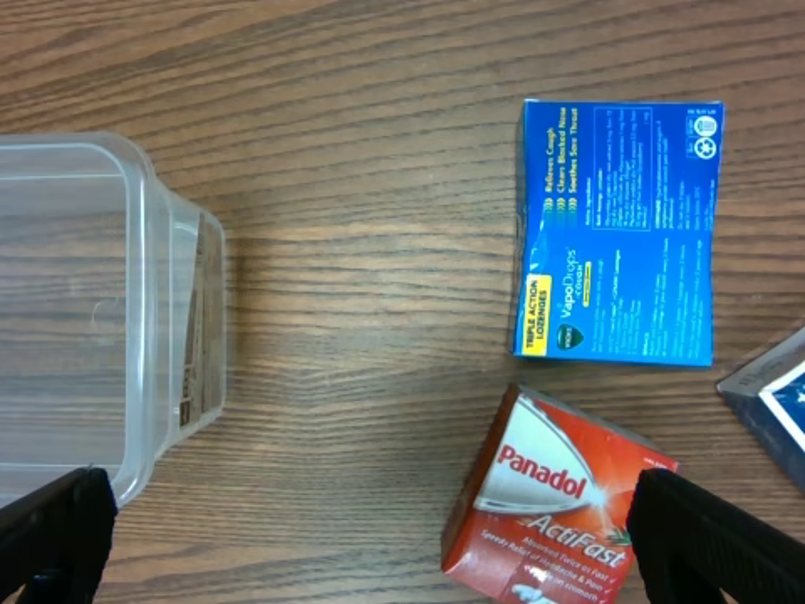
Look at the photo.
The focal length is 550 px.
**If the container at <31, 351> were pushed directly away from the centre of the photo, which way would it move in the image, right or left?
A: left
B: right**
A: left

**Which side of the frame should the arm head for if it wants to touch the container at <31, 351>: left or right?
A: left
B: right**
A: left

